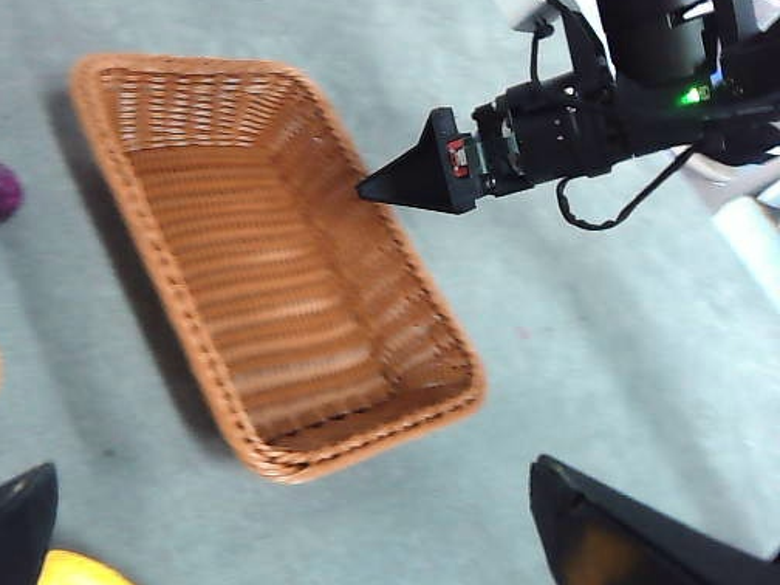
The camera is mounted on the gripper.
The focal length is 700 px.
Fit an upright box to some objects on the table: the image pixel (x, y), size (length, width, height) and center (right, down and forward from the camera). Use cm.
- brown wicker basket: [311, 330]; [29.7, 19.9, 6.5]; [-8.2, -2.1, 46.4] cm

